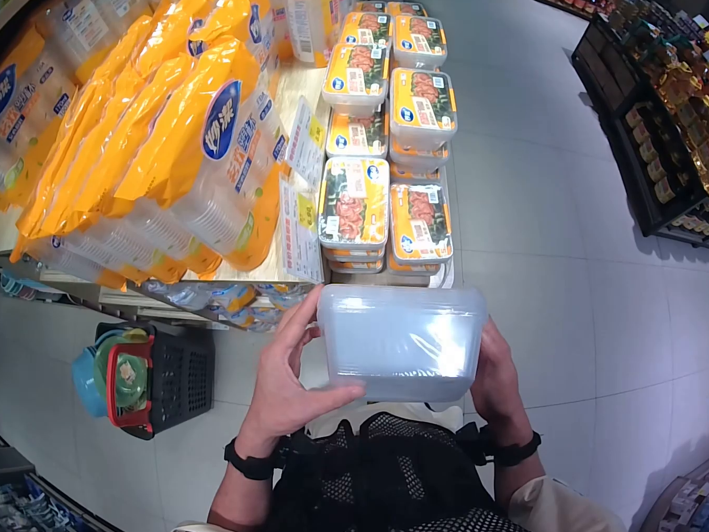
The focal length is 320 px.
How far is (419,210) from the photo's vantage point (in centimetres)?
61.6

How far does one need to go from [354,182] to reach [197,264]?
297 millimetres

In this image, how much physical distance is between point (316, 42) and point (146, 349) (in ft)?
3.025

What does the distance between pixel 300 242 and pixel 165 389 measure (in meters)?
0.814

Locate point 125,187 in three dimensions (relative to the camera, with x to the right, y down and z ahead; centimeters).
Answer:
(-23.7, -8.3, 26.3)

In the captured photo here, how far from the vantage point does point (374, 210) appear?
53.7 cm

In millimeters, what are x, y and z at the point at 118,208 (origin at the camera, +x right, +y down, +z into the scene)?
(-275, -70, 295)

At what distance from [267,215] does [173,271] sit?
0.605 ft

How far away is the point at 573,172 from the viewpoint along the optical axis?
1797 mm

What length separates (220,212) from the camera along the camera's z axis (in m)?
0.383

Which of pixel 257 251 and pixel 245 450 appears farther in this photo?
pixel 257 251

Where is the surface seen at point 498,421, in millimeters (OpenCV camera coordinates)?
(163, 178, 312)

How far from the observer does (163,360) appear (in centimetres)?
89.8

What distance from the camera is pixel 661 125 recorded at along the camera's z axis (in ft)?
4.230

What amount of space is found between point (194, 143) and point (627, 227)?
230.8 centimetres

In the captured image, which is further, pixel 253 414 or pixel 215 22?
pixel 215 22

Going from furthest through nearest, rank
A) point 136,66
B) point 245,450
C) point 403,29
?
point 403,29 → point 136,66 → point 245,450

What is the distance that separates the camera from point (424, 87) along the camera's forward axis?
20.71 inches

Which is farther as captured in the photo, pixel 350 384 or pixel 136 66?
pixel 136 66

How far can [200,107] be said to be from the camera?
0.304m

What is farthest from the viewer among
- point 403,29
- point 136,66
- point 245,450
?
point 403,29

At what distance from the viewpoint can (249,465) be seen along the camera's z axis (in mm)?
289

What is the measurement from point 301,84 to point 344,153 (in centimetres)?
24.2
